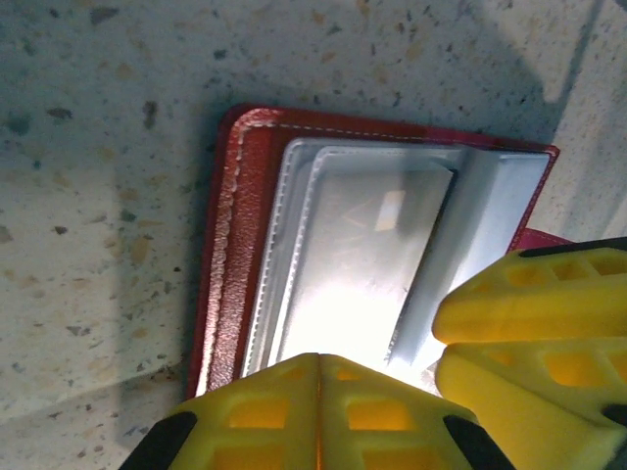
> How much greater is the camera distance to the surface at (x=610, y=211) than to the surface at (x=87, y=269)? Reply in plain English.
About 24.5cm.
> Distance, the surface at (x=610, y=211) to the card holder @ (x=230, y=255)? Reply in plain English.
It's about 35.2cm.
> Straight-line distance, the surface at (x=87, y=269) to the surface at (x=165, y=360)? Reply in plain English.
roughly 3.1cm
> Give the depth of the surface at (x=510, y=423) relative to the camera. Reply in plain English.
Around 8.7cm.
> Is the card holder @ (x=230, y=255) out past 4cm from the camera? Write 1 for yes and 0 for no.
1
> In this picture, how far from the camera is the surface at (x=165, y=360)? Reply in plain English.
Estimated at 8.6cm.
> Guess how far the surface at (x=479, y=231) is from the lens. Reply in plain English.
12.8cm, roughly.
